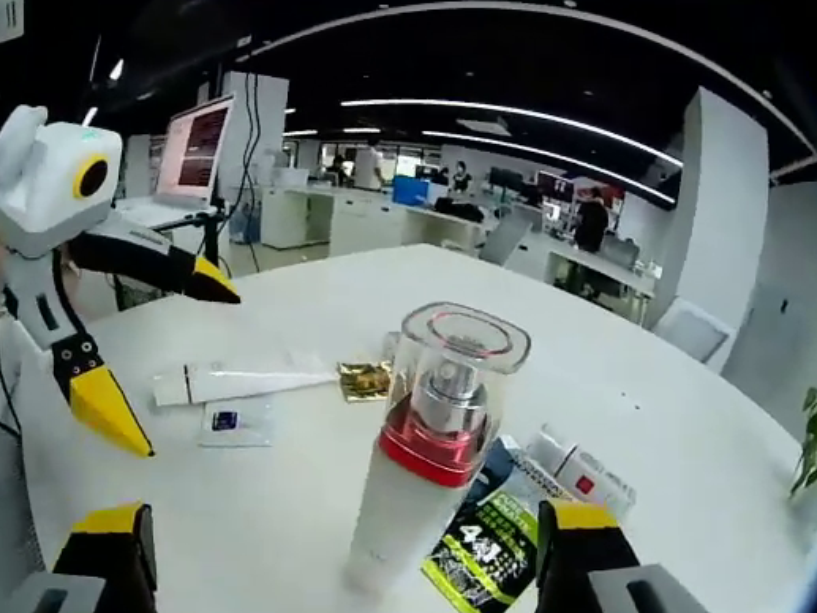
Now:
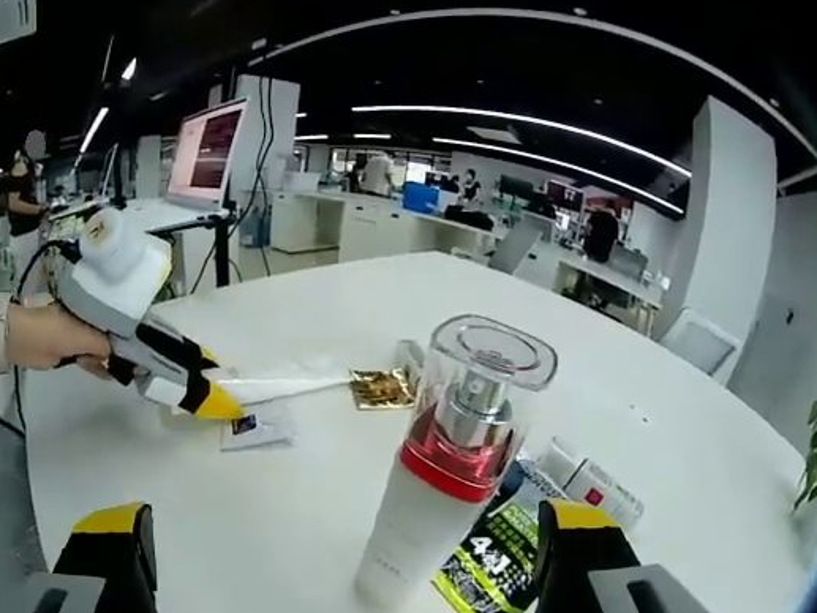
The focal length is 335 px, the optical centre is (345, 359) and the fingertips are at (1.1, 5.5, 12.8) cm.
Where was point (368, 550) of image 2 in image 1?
[355, 541]
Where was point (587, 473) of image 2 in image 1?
[577, 460]
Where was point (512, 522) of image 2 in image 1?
[502, 510]
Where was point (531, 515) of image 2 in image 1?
[522, 504]
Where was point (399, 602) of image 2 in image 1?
[386, 591]
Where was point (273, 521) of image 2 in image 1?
[263, 514]
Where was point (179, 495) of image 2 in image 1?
[171, 490]
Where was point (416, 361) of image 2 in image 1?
[396, 350]
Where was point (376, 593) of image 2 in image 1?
[363, 582]
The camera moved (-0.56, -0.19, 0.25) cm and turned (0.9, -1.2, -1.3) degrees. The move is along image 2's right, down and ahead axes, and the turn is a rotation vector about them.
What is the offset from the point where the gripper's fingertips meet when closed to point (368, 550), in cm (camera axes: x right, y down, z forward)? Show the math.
Match in image 1: (355, 541)
Lens distortion: too large to triangulate
Depth by eye ≈ 14.7 cm
Right of the camera ≈ 1.2 cm
Down from the camera ≈ 9.5 cm
From the fingertips = (right, down, depth) − fingertips = (1.2, 9.5, 14.7) − (1.1, 5.5, 12.8) = (0.1, 4.0, 1.9) cm
If I closed now, would that point be between the fingertips? no
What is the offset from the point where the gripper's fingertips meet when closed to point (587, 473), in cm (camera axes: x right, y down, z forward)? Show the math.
Match in image 1: (577, 460)
Lens distortion: too large to triangulate
Depth by eye ≈ 22.3 cm
Right of the camera ≈ 21.0 cm
Down from the camera ≈ 9.9 cm
From the fingertips = (right, down, depth) − fingertips = (21.0, 9.9, 22.3) − (1.1, 5.5, 12.8) = (19.9, 4.4, 9.5) cm
If I closed now, would that point be between the fingertips? no
